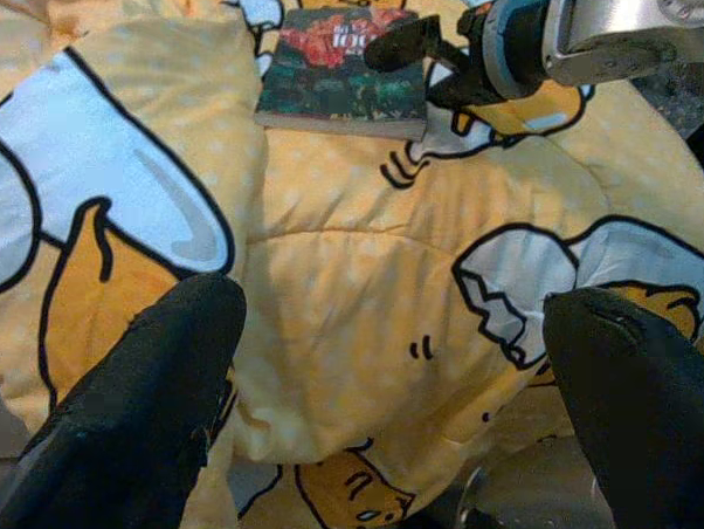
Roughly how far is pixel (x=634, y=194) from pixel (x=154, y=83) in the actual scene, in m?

That's roughly 0.385 metres.

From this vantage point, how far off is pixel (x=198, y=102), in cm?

Looks like 34.8 centimetres.

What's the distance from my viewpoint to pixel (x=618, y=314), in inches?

It's 3.3 inches away.

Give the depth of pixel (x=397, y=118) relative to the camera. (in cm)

Pixel (x=397, y=118) sits about 38.8 centimetres away.

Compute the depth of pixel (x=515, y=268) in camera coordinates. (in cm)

It's about 36.8 centimetres away.

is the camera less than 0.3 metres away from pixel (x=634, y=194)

Nope.

